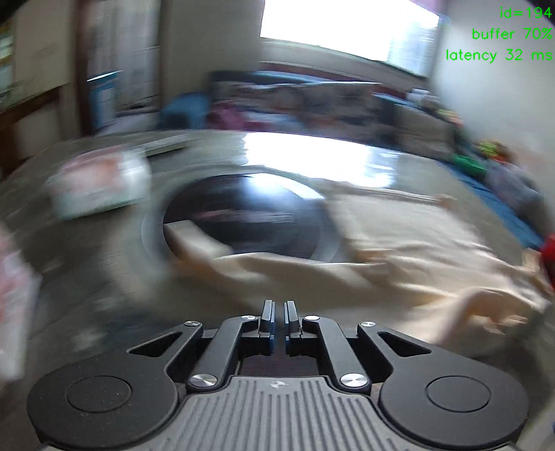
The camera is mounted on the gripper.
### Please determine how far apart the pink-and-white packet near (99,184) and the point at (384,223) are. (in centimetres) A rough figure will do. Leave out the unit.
41

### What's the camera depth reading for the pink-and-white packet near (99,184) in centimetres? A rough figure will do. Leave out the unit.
28

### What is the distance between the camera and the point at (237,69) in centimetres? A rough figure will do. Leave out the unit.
159

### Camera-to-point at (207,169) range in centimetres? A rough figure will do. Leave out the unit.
42

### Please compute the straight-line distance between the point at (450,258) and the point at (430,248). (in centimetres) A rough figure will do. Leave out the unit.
4

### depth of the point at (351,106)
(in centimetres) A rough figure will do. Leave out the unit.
168

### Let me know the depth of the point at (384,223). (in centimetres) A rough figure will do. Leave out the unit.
36

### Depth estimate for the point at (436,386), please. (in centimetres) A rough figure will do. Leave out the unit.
5

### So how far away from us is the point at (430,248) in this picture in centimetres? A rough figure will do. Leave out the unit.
33

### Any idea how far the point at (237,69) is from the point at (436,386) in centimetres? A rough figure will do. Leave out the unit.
208

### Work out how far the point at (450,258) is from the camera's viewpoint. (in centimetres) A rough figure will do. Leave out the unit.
32

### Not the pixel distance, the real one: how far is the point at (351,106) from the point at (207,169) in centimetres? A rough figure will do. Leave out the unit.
169

